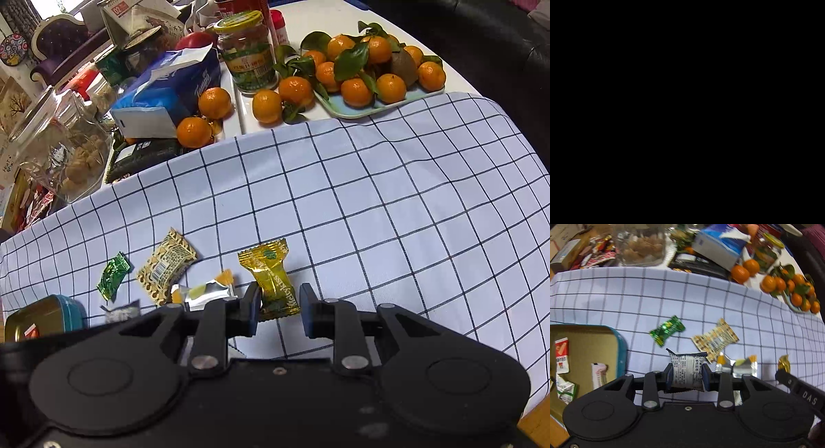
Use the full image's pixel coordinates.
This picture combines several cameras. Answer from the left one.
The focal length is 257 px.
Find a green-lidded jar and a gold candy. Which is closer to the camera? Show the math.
Green-lidded jar: at (249, 51), depth ~ 26.8 cm
Gold candy: at (273, 279), depth ~ 14.6 cm
Compare the depths: 14.6 < 26.8
Closer: gold candy
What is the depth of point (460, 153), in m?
0.235
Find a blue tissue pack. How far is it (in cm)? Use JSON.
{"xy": [168, 93], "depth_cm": 25.8}
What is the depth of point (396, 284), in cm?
19.8
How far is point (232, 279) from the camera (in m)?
0.211
